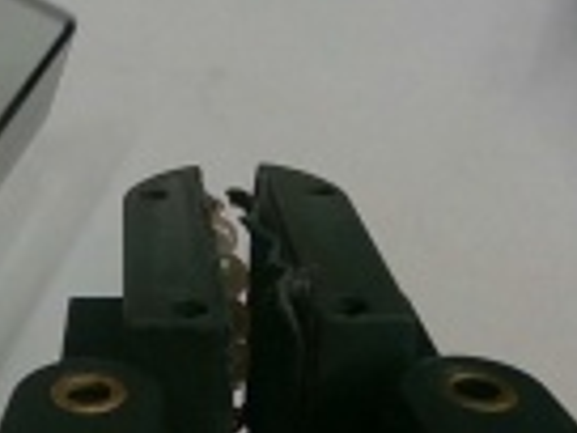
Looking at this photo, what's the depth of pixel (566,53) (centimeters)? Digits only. 31.4
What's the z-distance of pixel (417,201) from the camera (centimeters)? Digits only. 25.5
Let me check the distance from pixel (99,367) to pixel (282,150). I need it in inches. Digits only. 6.9
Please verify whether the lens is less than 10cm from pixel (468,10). No.
